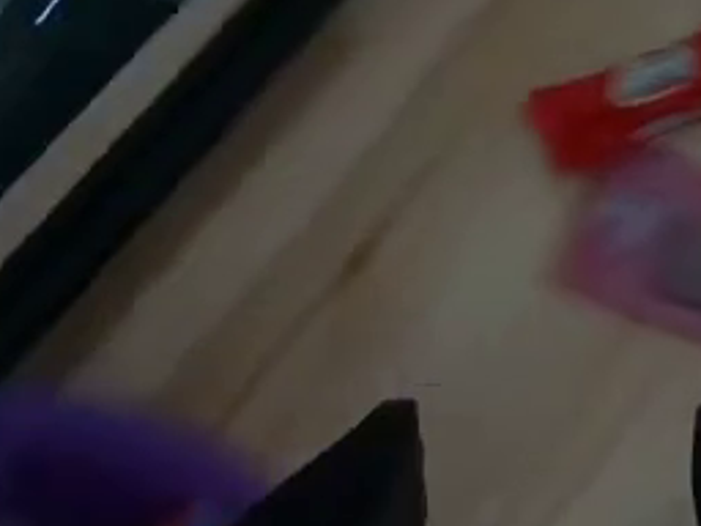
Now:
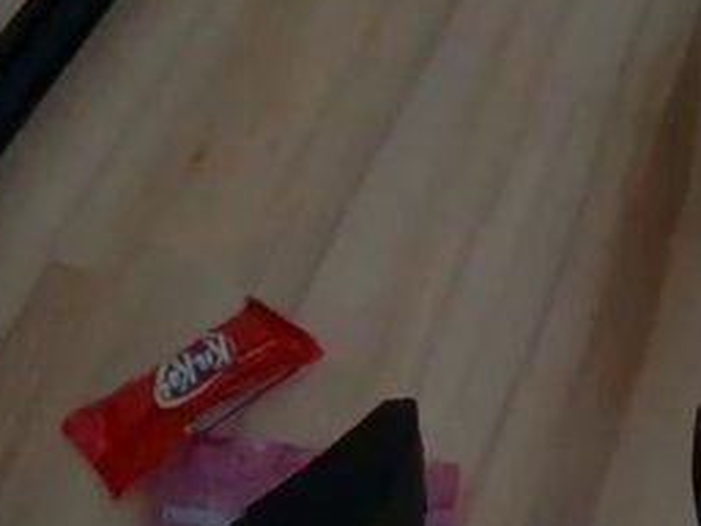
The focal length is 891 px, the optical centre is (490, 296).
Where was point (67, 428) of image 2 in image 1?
[528, 101]
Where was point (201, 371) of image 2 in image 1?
[662, 79]
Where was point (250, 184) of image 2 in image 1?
out of view
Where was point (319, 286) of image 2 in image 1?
out of view
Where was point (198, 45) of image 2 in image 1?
out of view
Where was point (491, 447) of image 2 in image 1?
out of view
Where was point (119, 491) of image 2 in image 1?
[566, 173]
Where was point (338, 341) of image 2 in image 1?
out of view
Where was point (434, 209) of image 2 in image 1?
out of view
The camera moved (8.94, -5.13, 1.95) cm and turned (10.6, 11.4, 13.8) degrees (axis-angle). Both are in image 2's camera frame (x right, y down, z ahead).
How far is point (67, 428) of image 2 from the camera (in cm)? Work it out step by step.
In image 1: (528, 101)
Lens distortion: small
Without the rotation = (528, 101) rotated by (-10.6, -11.4, -13.8) degrees = (324, 284)
Parallax in x = 324 - 67 = 257 px
Pixels from centre = 324 - 490 = -166 px
Depth = (focal length * move right - pixels from centre * move ahead) / parallax = (891 * 8.94 - (-166) * 1.95) / 257 = (7965.54 - (-323.7)) / 257 = 8289.24 / 257 = 32.3 cm
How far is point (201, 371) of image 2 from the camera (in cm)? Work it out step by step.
In image 1: (662, 79)
Lens distortion: small
Without the rotation = (662, 79) rotated by (-10.6, -11.4, -13.8) degrees = (447, 236)
Parallax in x = 447 - 201 = 246 px
Pixels from centre = 447 - 490 = -43 px
Depth = (focal length * move right - pixels from centre * move ahead) / parallax = (891 * 8.94 - (-43) * 1.95) / 246 = (7965.54 - (-83.85)) / 246 = 8049.39 / 246 = 32.7 cm
